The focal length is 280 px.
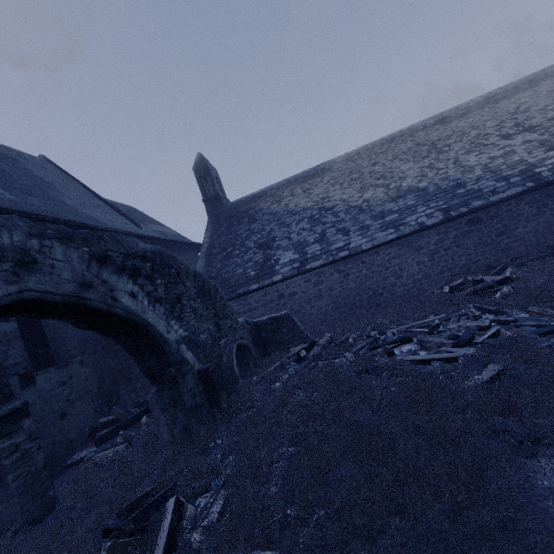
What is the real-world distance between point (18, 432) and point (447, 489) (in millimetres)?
7212

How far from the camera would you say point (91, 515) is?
4375mm

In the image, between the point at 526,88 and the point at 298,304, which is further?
the point at 526,88

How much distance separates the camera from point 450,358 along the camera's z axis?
5.45m

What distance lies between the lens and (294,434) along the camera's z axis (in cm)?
470

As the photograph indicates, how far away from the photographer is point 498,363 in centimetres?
449

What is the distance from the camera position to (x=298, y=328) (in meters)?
9.83

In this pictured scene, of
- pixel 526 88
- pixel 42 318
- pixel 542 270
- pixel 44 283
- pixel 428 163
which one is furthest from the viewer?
pixel 526 88

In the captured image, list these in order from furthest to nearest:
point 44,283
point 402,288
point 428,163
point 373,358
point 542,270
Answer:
point 428,163, point 402,288, point 542,270, point 373,358, point 44,283

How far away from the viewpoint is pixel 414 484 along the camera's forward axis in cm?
274

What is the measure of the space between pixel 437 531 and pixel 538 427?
5.82ft

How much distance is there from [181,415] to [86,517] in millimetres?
1964

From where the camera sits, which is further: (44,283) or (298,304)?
(298,304)

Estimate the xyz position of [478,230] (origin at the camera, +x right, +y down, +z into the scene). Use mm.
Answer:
(7964, -1833, 10961)

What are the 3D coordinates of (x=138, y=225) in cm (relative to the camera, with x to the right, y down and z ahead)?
(-718, -268, 1441)

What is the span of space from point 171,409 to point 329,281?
8.17m

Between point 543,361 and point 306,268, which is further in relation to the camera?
point 306,268

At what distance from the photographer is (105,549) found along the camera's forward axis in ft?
10.2

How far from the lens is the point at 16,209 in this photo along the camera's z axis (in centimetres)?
829

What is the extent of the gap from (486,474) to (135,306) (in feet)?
18.4

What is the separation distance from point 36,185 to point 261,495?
13.9 m

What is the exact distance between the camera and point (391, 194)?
43.5ft

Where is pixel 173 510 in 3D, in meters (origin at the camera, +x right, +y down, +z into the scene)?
(-1.35, 3.05, 3.62)
